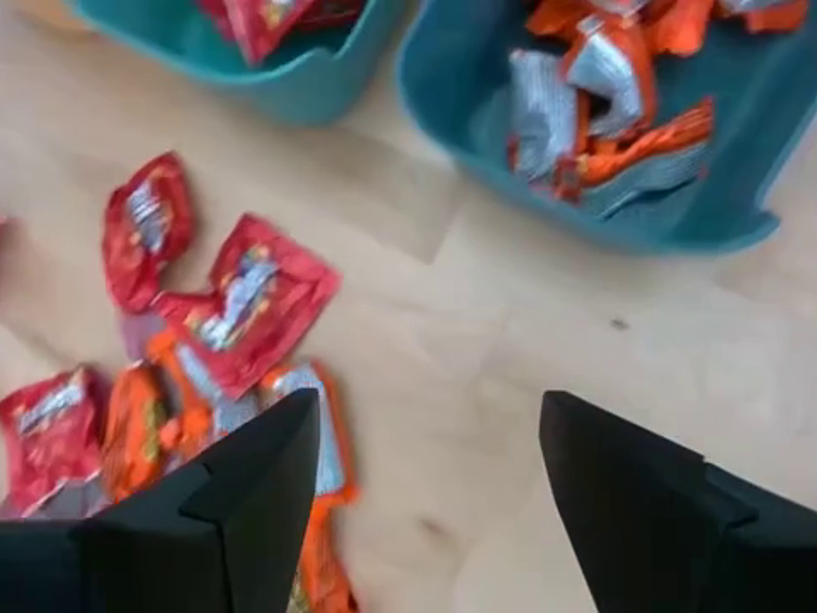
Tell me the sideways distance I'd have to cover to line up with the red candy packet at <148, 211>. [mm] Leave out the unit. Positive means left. +137
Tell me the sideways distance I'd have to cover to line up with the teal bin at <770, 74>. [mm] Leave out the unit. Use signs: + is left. -160
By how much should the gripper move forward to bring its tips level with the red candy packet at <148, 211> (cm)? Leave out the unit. 20.4
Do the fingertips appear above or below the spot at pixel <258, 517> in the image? above
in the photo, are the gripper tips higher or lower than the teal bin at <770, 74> lower
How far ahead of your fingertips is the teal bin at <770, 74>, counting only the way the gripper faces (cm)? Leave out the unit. 16.4
